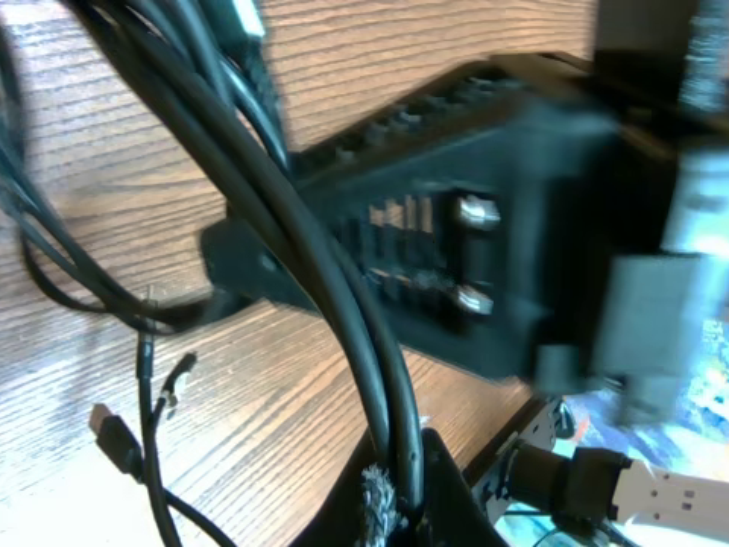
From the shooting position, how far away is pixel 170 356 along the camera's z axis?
311 mm

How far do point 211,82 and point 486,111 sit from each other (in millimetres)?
52

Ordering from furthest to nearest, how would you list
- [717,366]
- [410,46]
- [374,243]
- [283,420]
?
1. [717,366]
2. [410,46]
3. [283,420]
4. [374,243]

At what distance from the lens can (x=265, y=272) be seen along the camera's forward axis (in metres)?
0.121

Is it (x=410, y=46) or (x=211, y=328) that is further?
(x=410, y=46)

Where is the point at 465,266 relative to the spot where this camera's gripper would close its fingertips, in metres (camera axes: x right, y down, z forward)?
(0.016, -0.036, 0.020)

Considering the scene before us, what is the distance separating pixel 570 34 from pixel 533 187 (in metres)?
0.674

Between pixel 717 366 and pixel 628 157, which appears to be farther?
pixel 717 366

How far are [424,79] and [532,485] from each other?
41.9cm

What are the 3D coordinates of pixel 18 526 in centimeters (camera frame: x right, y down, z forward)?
(-17.4, 12.8, 26.5)

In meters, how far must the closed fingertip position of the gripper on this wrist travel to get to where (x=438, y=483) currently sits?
0.027

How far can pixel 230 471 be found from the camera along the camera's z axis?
343 millimetres

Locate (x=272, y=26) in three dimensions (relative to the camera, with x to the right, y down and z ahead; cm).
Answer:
(-6.2, -16.9, 34.3)

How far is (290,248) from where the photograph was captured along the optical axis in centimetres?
8.4

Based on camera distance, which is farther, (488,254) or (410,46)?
(410,46)

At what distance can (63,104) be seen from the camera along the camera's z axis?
26.6cm

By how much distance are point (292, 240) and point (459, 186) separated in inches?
1.49

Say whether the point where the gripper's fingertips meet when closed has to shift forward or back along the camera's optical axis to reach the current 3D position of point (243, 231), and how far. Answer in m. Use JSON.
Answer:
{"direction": "forward", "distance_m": 0.024}

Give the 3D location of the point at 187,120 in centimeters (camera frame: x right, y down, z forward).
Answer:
(-2.9, -2.6, 8.5)

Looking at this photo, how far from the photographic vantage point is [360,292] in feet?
0.274

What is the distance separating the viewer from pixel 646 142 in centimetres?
8.9

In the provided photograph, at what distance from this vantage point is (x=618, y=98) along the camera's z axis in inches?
4.06

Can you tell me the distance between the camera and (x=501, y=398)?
1.890 feet

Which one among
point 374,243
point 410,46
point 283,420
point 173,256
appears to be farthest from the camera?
point 410,46

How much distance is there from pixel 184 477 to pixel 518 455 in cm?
36.3

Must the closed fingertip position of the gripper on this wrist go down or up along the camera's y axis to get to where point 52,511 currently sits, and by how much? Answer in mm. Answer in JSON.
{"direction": "down", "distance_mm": 92}

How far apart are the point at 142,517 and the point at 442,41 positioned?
0.450 meters
